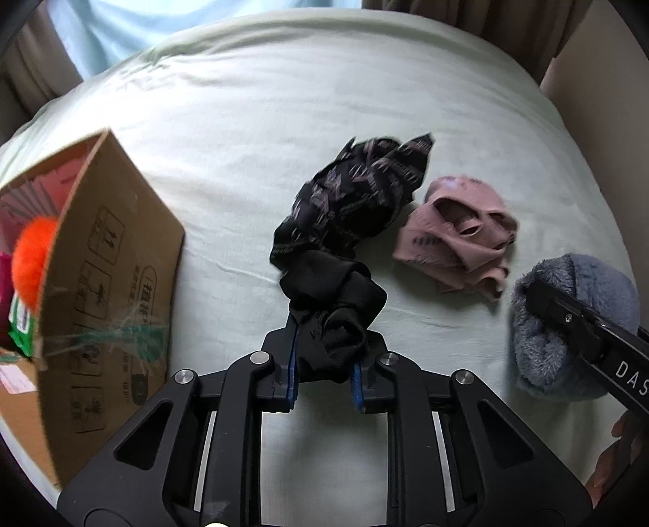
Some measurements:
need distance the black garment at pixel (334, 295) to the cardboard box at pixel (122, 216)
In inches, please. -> 4.0 inches
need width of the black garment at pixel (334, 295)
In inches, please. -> 1.3 inches
